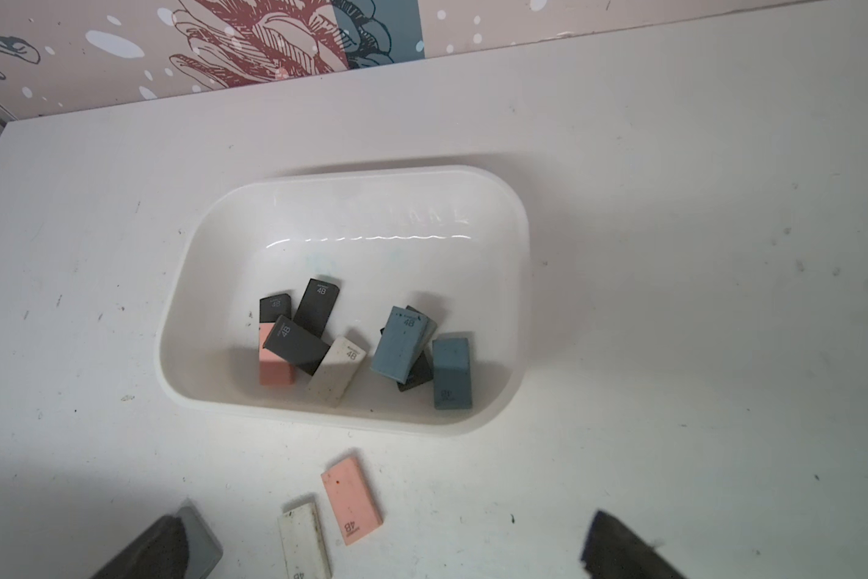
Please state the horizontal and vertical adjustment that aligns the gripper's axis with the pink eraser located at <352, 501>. left 0.021 m, then down 0.139 m
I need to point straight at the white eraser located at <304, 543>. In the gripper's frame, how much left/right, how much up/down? left 0.052 m, then down 0.159 m
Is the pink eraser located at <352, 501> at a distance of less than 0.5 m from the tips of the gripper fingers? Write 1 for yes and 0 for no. 1
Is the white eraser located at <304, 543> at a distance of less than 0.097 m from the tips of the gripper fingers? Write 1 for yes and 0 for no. 0
